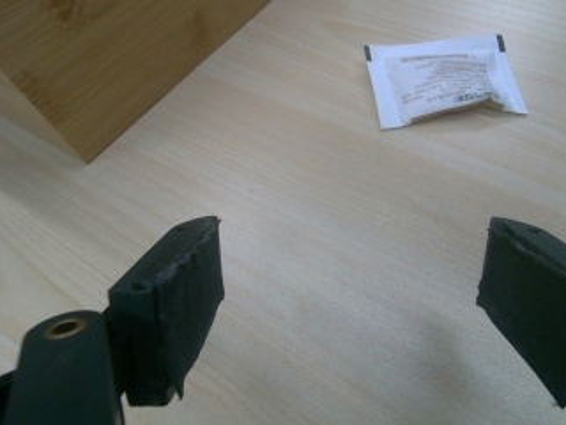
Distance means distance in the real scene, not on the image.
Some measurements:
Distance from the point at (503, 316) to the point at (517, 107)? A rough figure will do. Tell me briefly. About 0.12 metres.
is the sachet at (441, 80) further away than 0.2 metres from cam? No.
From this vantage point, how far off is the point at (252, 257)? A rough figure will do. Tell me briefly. It's about 0.14 metres away.
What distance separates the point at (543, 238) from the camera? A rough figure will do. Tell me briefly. Its depth is about 0.08 metres.
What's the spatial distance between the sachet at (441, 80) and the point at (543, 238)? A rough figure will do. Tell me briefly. Around 0.11 metres, point to point.
